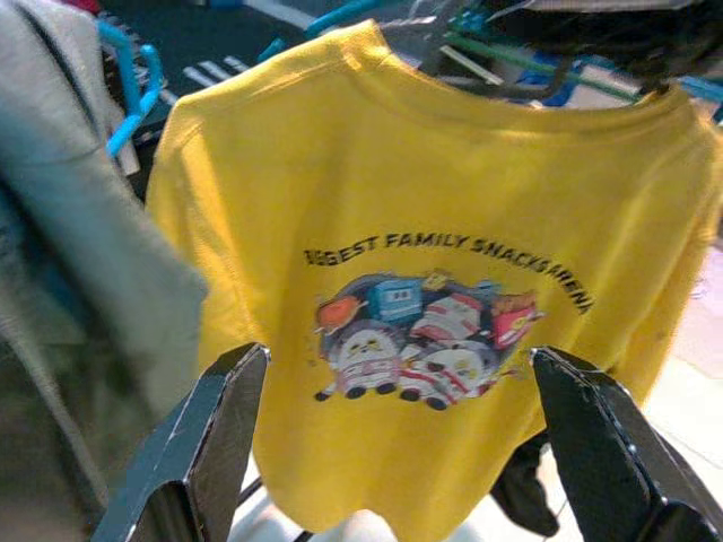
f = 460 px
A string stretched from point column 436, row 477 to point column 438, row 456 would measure 36 mm.
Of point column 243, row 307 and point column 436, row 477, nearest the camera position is point column 243, row 307.
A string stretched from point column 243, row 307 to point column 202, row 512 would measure 270 mm.
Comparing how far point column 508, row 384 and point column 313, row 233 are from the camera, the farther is point column 508, row 384.
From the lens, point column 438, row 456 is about 514 mm away.
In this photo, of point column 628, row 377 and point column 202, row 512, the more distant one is point column 628, row 377.
